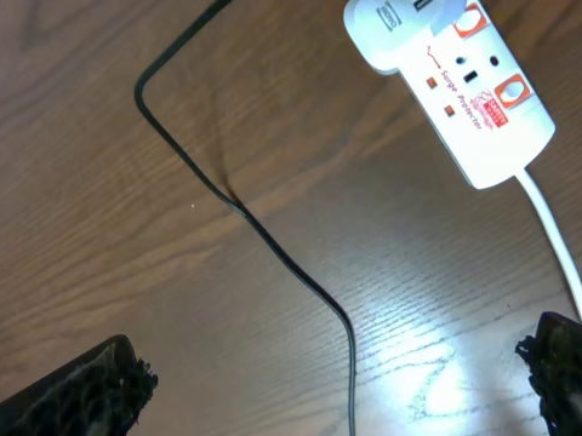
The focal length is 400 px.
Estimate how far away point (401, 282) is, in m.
0.318
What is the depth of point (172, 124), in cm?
33.0
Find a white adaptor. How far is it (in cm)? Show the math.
Pixel: (454, 61)
Edge pixels: (419, 100), (498, 32)
Size in pixels = √((498 - 419)² + (100 - 32)²) = 104 px
True size ≈ 6.5 cm
Distance = focal length · true size / size in pixels = 400 · 6.5 / 104 = 25.0 cm
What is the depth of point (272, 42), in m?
0.302
